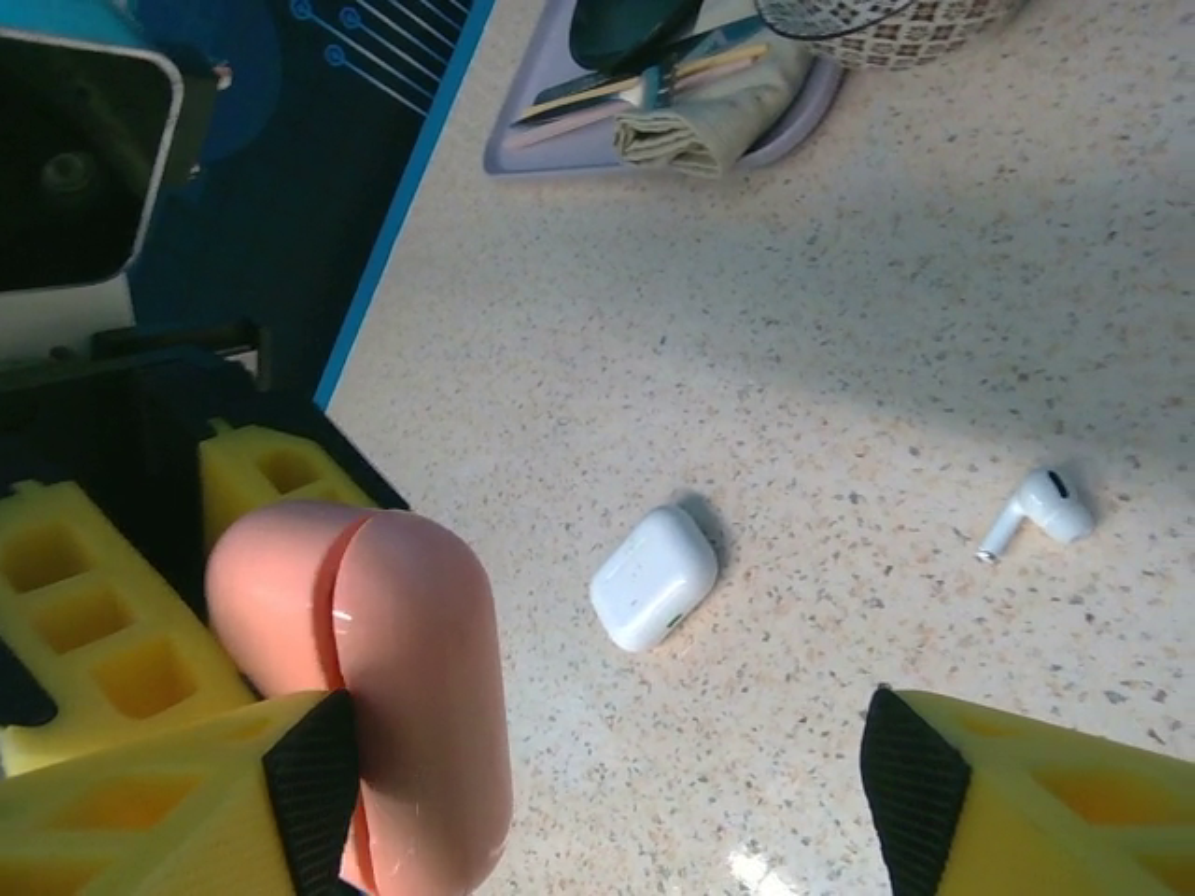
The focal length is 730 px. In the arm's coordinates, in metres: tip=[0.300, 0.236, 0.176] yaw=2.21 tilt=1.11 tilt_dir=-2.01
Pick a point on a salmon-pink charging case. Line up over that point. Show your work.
Salmon-pink charging case: pixel (329, 596)
Spot straight below the gripper: (1033, 766)
Error right in the picture ≈ -0.019 m
Error up in the picture ≈ 0.015 m
Picture right, in the arm's axes = (cos(yaw), sin(yaw)) = (cos(2.21), sin(2.21)) = (-0.597, 0.803)
Picture up, in the arm's axes = (-sin(yaw), cos(yaw)) = (-0.803, -0.597)
Move = error right × picture right + error up × picture up = -0.019 × (-0.597, 0.803) + 0.015 × (-0.803, -0.597) = (-0.001, -0.024) m
Goal = tip + move = (0.300, 0.236) + (-0.001, -0.024) = (0.299, 0.212) m
Length of the move = √((-0.001)² + (-0.024)²) = 0.024 m
Lined up to begin with (within 0.02 m)? 0.024 ≥ 0.02, so no
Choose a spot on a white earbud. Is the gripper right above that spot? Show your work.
White earbud: pixel (1042, 499)
Spot straight below the gripper: (1033, 766)
Error right in the picture ≈ 0.023 m
Error up in the picture ≈ 0.069 m
Picture right, in the arm's axes = (cos(yaw), sin(yaw)) = (cos(2.21), sin(2.21)) = (-0.597, 0.803)
Picture up, in the arm's axes = (-sin(yaw), cos(yaw)) = (-0.803, -0.597)
Move = error right × picture right + error up × picture up = 0.023 × (-0.597, 0.803) + 0.069 × (-0.803, -0.597) = (-0.069, -0.023) m
Goal = tip + move = (0.300, 0.236) + (-0.069, -0.023) = (0.231, 0.213) m
Length of the move = √((-0.069)² + (-0.023)²) = 0.073 m
Lined up (within 0.02 m)? 0.073 ≥ 0.02, so no
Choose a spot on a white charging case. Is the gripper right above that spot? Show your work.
White charging case: pixel (661, 570)
Spot straight below the gripper: (1033, 766)
Error right in the picture ≈ -0.113 m
Error up in the picture ≈ 0.078 m
Picture right, in the arm's axes = (cos(yaw), sin(yaw)) = (cos(2.21), sin(2.21)) = (-0.597, 0.803)
Picture up, in the arm's axes = (-sin(yaw), cos(yaw)) = (-0.803, -0.597)
Move = error right × picture right + error up × picture up = -0.113 × (-0.597, 0.803) + 0.078 × (-0.803, -0.597) = (0.005, -0.137) m
Goal = tip + move = (0.300, 0.236) + (0.005, -0.137) = (0.305, 0.099) m
Length of the move = √(0.005² + (-0.137)²) = 0.137 m
Lined up (within 0.02 m)? 0.137 ≥ 0.02, so no
